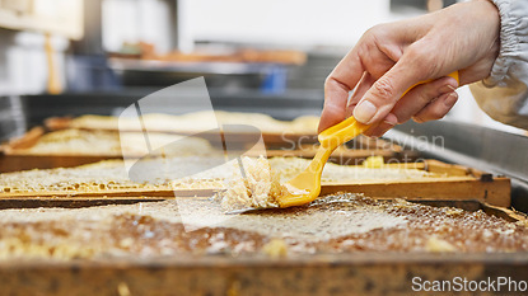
(1) How far does the camera sit from the wooden frame at x=71, y=160 in m? Round it.
Solution: 0.54 metres.
(2) What depth does the camera see the yellow plastic scraper at in m? Round it.
Solution: 0.42 metres.
(3) Estimate depth: the wooden bar of frame at x=405, y=187. Give it in m. Round it.
Solution: 0.44 metres.
